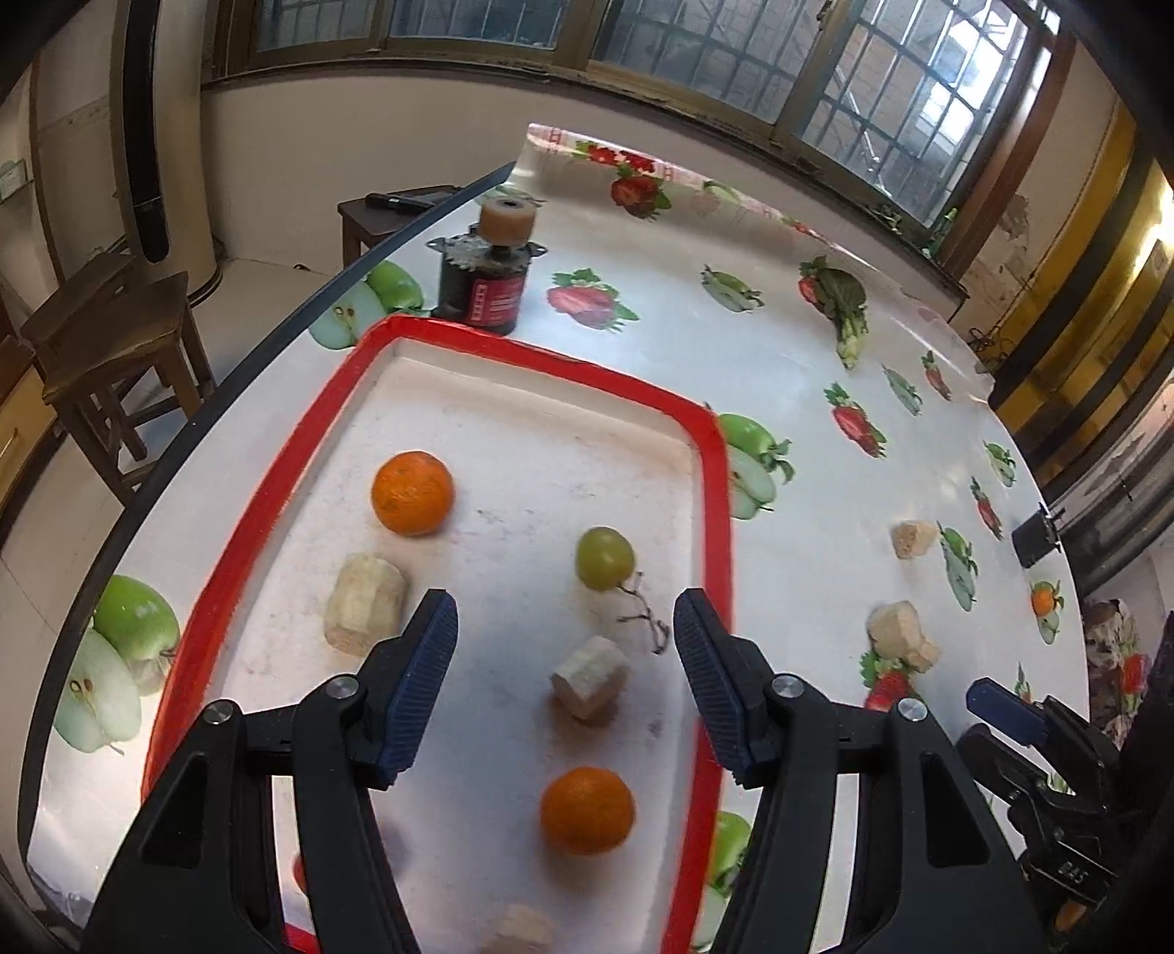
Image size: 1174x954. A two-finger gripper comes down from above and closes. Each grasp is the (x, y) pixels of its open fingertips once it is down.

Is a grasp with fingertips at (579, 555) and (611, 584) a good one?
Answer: No

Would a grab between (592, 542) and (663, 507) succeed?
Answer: No

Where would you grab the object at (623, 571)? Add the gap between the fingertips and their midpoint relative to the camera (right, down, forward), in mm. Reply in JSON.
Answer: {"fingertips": [[555, 534], [641, 600]], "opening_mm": 50, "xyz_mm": [16, 39, 204]}

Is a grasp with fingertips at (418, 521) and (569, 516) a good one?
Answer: No

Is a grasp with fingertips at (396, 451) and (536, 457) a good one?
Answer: No

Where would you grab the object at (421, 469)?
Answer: [[351, 510], [475, 503]]

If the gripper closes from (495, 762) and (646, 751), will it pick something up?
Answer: No

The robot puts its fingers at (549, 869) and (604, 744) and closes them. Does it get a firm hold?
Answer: Yes

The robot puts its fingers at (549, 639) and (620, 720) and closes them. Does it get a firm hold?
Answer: Yes

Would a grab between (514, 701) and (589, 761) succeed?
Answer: No

